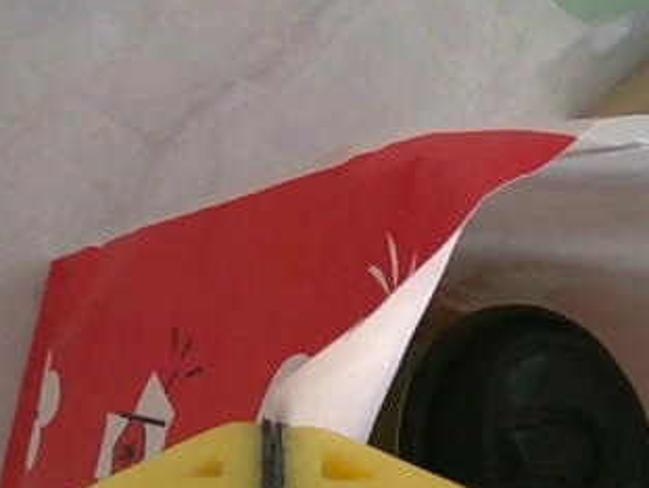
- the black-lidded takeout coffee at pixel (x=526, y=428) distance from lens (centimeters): 25.5
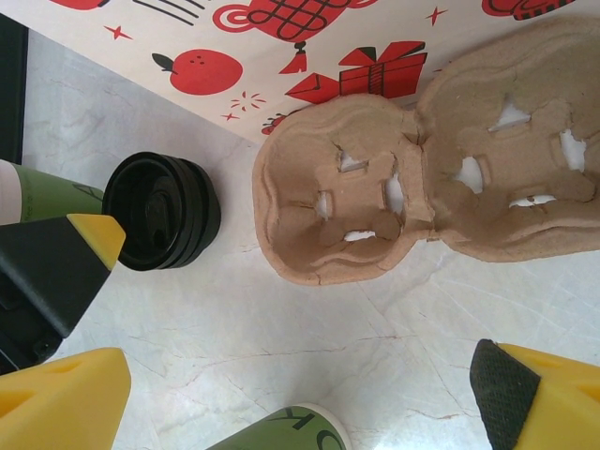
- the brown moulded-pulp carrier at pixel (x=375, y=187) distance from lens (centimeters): 24.2
